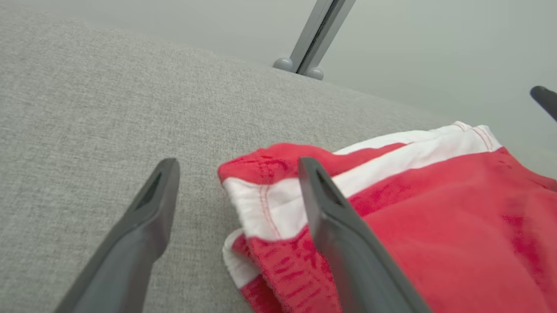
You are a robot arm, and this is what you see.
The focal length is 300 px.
> Give me the depth of the surface at 10,293.
About 9 cm.
> How far back from the lens is the surface at 66,66?
18 cm or so.
> Taking depth into account, what's the distance between the surface at 10,293 and the surface at 5,159?
Around 6 cm.
